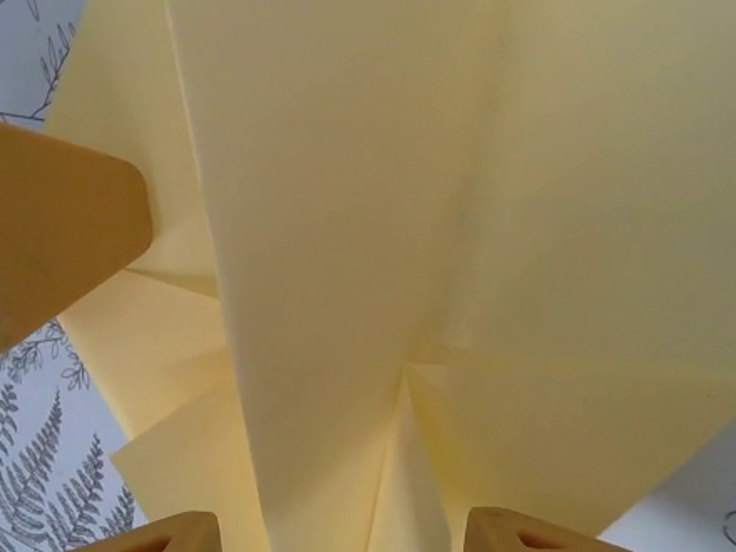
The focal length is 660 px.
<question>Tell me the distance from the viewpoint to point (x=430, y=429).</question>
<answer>Roughly 4.5 in</answer>
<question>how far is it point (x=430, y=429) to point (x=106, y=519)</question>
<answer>Roughly 4.2 in</answer>
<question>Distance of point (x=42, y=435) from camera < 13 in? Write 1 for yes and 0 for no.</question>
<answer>1</answer>
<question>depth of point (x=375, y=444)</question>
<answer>Roughly 4.7 in</answer>
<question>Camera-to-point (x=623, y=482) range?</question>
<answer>Roughly 4.1 in</answer>
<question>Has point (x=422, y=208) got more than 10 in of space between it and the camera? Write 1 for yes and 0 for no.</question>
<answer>0</answer>
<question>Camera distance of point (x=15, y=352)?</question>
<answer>Roughly 7.3 in</answer>
